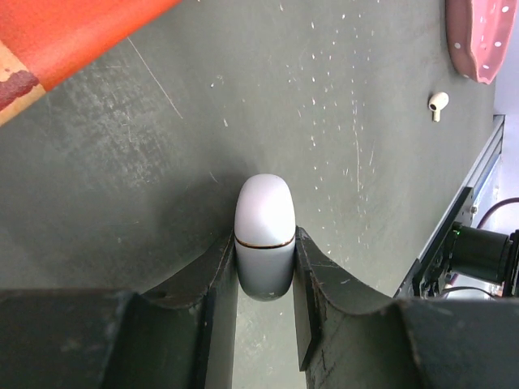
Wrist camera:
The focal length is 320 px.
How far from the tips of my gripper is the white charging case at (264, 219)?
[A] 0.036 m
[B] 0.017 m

A

